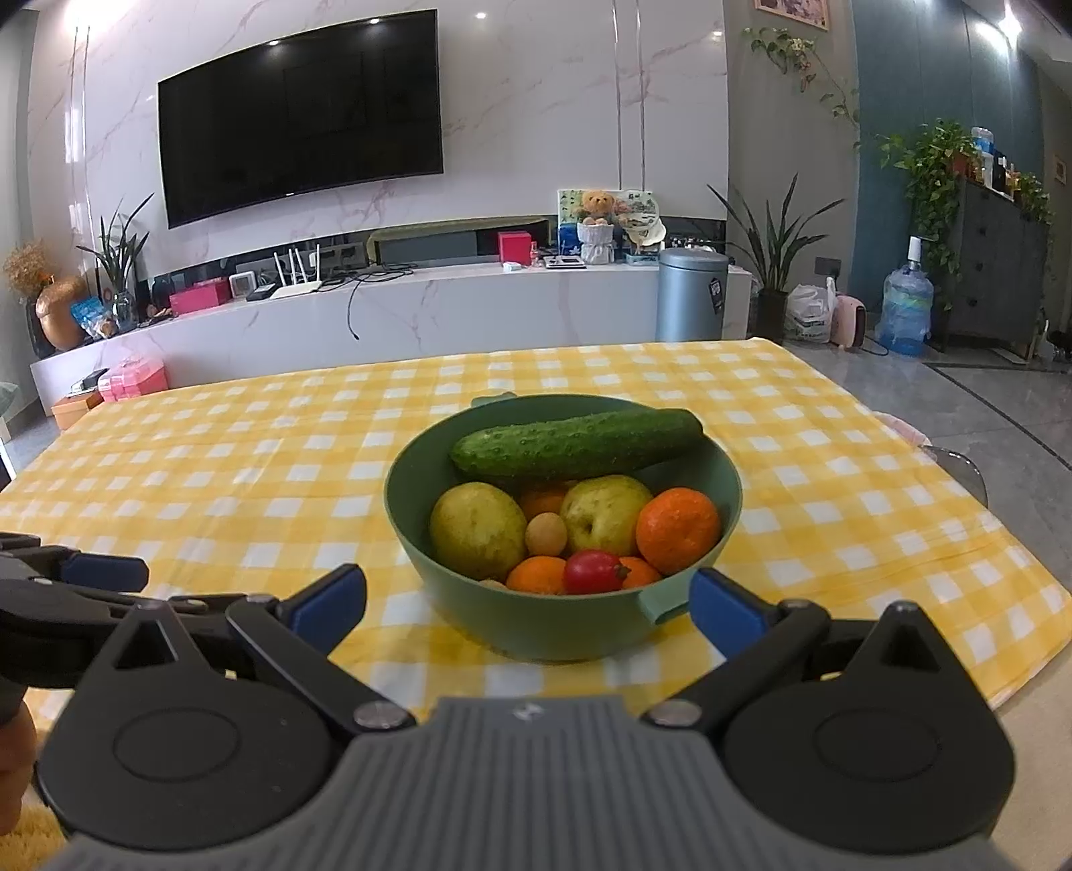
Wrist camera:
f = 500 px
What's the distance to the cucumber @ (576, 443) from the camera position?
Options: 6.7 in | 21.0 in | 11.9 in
11.9 in

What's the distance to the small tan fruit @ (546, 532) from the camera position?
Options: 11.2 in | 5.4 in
11.2 in

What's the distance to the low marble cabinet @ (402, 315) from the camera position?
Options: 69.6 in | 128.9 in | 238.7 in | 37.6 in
69.6 in

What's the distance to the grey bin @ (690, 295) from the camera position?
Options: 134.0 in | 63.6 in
63.6 in

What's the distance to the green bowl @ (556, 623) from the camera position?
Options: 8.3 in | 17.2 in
8.3 in

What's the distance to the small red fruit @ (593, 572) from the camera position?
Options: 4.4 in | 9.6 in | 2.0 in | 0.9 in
9.6 in

